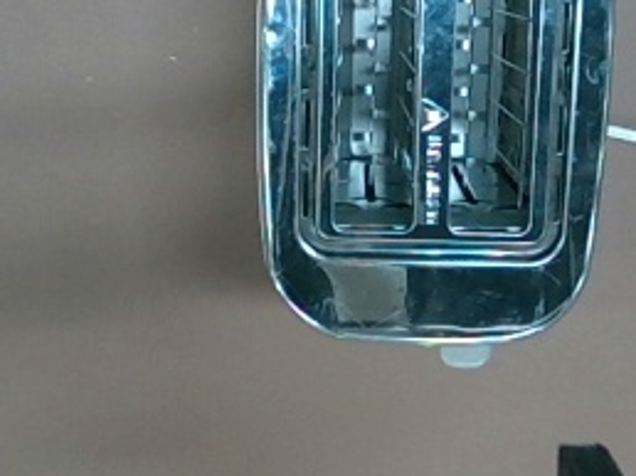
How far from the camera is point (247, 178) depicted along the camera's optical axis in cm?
61.1

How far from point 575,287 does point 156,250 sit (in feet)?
0.958

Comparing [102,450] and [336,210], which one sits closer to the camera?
[336,210]

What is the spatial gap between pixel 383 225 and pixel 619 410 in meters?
0.295

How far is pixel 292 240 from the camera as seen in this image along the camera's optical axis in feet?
1.420

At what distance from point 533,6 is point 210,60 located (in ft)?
0.791

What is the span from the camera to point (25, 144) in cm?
60.9

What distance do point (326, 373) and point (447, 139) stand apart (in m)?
0.269

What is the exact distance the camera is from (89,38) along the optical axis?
58.9cm

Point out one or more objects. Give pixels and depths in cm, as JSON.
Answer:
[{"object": "toaster", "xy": [442, 102], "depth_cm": 41.2}]

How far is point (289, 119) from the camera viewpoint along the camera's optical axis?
418 mm

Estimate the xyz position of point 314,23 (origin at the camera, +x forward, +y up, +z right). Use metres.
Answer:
(0.411, 0.094, -0.002)

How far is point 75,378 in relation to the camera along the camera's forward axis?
65.2 centimetres

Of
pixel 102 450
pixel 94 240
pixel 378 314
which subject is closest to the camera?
pixel 378 314

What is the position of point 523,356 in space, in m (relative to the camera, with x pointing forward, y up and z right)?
(0.637, -0.076, 0.135)

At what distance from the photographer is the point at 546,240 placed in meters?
0.430

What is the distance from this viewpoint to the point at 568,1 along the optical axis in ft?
1.318
